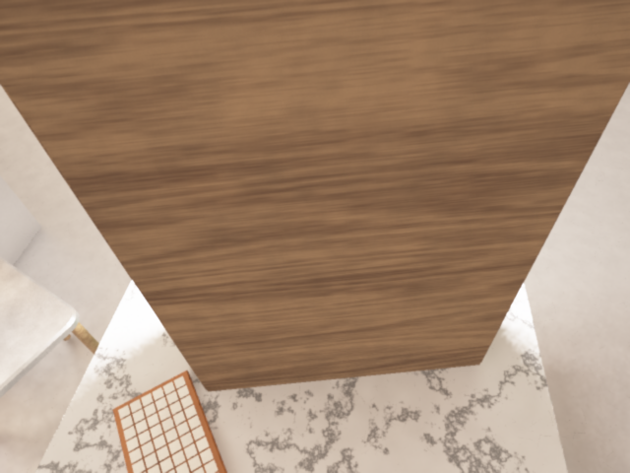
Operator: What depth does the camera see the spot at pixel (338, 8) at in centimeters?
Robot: 27.6 cm.
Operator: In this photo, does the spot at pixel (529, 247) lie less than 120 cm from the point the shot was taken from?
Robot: Yes.
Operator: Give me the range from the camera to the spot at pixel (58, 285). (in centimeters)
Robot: 171.0 cm.
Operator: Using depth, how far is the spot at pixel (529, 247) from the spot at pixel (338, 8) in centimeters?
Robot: 35.1 cm.
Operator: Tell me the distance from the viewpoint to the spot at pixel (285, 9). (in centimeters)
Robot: 27.4 cm.
